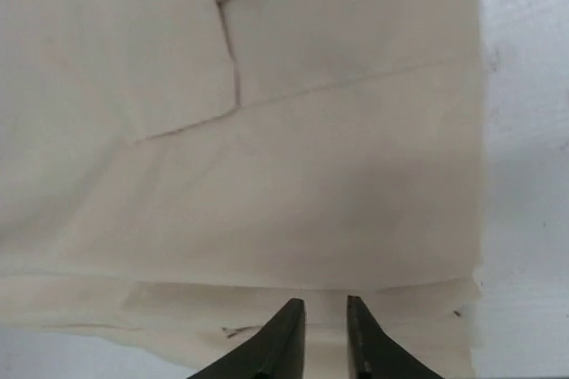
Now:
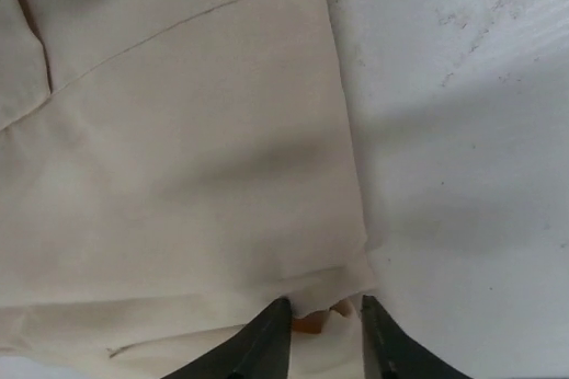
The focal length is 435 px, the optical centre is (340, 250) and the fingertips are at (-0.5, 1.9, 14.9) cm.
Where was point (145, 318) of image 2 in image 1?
[263, 305]
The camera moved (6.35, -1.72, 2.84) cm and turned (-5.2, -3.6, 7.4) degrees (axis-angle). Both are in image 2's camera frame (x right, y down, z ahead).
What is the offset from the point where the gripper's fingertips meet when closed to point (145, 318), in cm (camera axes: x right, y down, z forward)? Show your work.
Match in image 1: (263, 305)
Lens distortion: small
Without the rotation = (263, 305) rotated by (5.2, 3.6, -7.4) degrees = (296, 273)
Disparity in x = 296 - 145 = 151 px
Pixels from centre = 296 - 340 = -44 px
Depth = (focal length · move right - pixels from centre · move ahead) / disparity = (435 · 6.35 - (-44) · 2.84) / 151 = (2762.25 - (-124.96)) / 151 = 2887.21 / 151 = 19.1 cm
Right of the camera = (x - centre x) · depth / focal length = (145 - 340) · 19.1 / 435 = -8.6 cm
Down from the camera = (y - centre y) · depth / focal length = (318 - 250) · 19.1 / 435 = 3.0 cm
From the fingertips = (right, down, depth) - fingertips = (-8.6, 3.0, 19.1) - (-0.5, 1.9, 14.9) = (-8.1, 1.1, 4.2) cm
Between the fingers? no
